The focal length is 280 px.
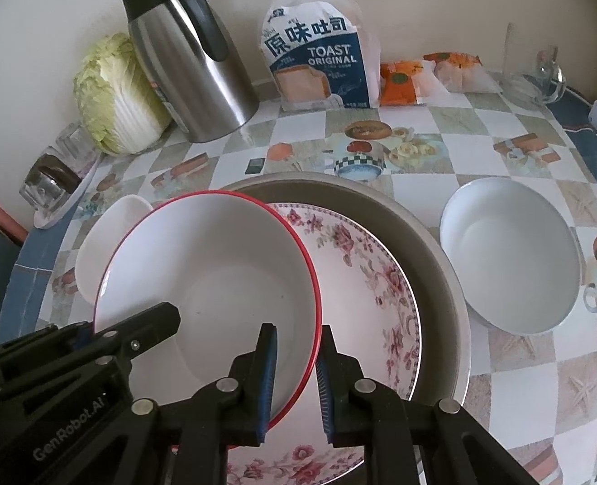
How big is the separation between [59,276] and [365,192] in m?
0.451

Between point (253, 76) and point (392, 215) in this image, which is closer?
point (392, 215)

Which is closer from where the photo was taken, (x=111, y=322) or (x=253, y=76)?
(x=111, y=322)

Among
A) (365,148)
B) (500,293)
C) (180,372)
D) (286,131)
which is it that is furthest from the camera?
(286,131)

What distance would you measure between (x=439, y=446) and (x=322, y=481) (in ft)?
0.263

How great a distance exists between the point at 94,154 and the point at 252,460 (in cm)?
63.0

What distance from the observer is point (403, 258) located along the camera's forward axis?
15.2 centimetres

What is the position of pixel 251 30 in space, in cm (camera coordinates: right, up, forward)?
(-7.2, 34.5, 34.8)

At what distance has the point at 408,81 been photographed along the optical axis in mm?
280

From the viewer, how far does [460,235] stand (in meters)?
0.171

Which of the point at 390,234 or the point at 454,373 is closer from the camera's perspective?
the point at 454,373

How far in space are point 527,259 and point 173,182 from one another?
393mm

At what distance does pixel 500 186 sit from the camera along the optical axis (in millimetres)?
162

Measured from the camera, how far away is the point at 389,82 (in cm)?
29.2

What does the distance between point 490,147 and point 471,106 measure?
8.7 cm

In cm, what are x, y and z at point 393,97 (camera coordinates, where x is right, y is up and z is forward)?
(11.7, 17.9, 29.5)

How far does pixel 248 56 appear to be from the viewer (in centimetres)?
38.9

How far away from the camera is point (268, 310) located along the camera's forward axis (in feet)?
0.464

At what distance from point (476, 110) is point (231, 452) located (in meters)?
0.430

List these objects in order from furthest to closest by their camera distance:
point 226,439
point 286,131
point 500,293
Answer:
point 286,131 > point 500,293 > point 226,439

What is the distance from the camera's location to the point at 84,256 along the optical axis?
0.228m

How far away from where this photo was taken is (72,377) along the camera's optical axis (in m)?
0.061

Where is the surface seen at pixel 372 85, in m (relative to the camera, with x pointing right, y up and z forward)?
(0.089, 0.188, 0.286)
